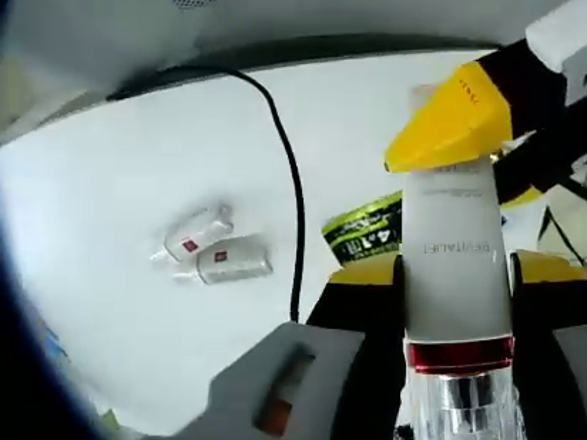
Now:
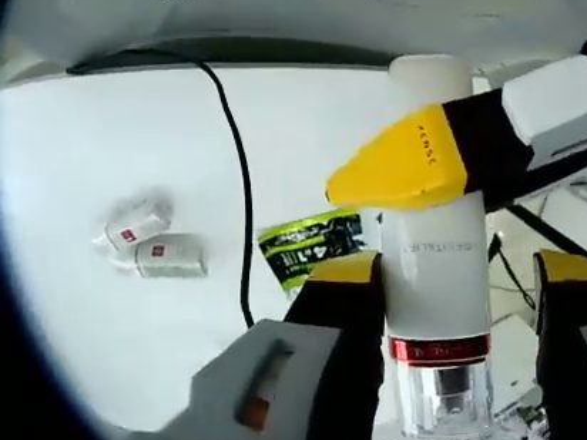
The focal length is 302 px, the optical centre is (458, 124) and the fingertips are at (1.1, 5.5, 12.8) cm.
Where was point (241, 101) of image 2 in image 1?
[285, 102]
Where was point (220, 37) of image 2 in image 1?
[253, 44]
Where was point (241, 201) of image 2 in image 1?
[292, 201]
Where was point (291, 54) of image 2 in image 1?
[327, 49]
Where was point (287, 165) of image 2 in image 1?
[339, 157]
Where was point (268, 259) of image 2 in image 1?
[333, 249]
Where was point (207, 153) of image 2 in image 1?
[257, 156]
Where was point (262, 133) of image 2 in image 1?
[309, 130]
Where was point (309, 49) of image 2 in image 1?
[343, 42]
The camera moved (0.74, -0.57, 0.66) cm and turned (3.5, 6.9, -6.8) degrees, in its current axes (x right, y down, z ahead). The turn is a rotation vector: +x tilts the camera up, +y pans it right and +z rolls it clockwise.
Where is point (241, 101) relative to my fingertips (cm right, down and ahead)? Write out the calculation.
In image 1: (285, 102)
Lens distortion: too large to triangulate
Depth by eye ≈ 19.5 cm
Right of the camera ≈ -17.3 cm
Down from the camera ≈ -1.8 cm
Offset = (right, down, depth) − fingertips = (-17.3, -1.8, 19.5) − (1.1, 5.5, 12.8) = (-18.4, -7.3, 6.7) cm
Would the fingertips close on that exact spot? no
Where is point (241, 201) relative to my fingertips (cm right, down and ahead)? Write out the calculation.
In image 1: (292, 201)
Lens distortion: too large to triangulate
Depth by eye ≈ 21.7 cm
Right of the camera ≈ -19.8 cm
Down from the camera ≈ 7.0 cm
Offset = (right, down, depth) − fingertips = (-19.8, 7.0, 21.7) − (1.1, 5.5, 12.8) = (-20.9, 1.5, 8.9) cm
Would the fingertips close on that exact spot? no
